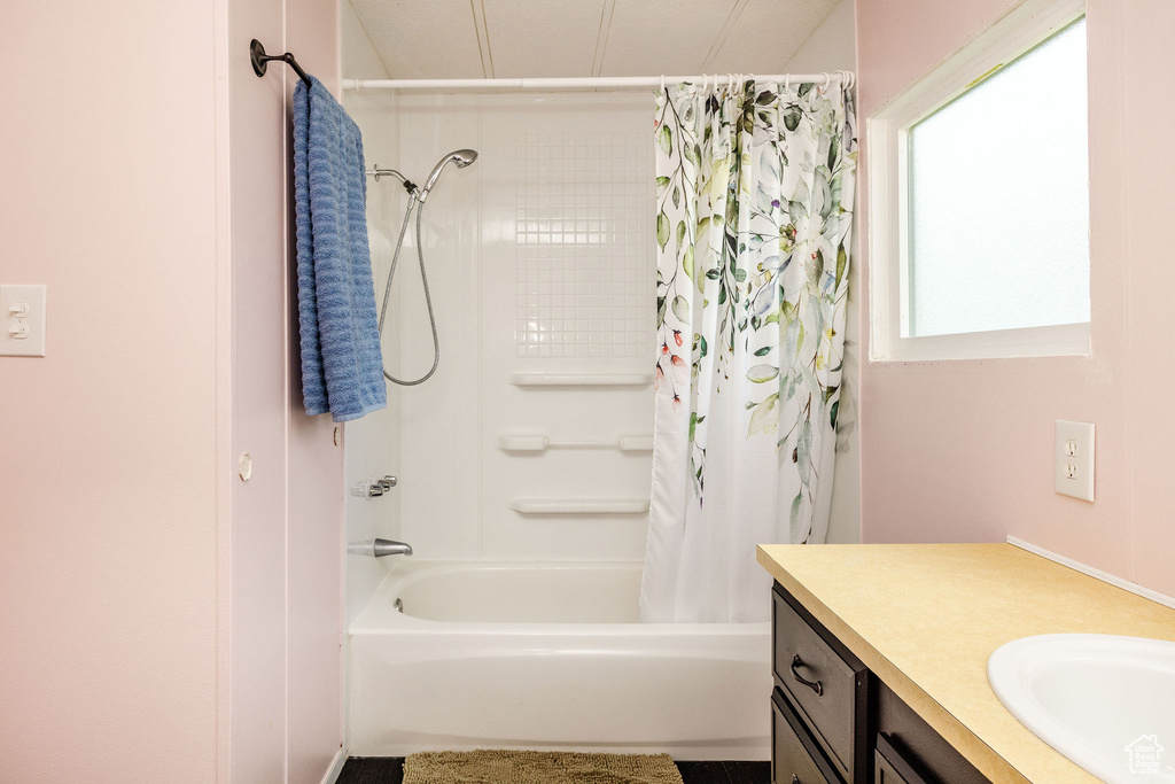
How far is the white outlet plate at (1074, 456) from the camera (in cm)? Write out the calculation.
Edge pixels: (1075, 421), (1074, 498)
Actual span: about 12.2 cm
Apparent span = sqrt((1075 - 1074)^2 + (498 - 421)^2) = 77 px
Focal length: about 630 px
Distance = focal length * actual span / apparent span = 630 * 12.2 / 77 = 99.8 cm
